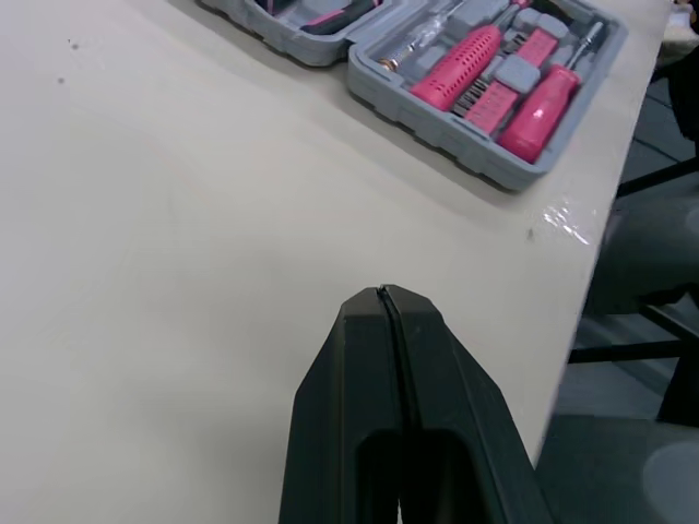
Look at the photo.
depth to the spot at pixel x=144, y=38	221 mm
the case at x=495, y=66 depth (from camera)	248 mm
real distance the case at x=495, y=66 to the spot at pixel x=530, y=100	35 mm
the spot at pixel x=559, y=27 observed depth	279 mm
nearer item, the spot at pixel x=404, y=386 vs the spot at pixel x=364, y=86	the spot at pixel x=404, y=386
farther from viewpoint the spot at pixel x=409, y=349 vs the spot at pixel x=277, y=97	the spot at pixel x=277, y=97
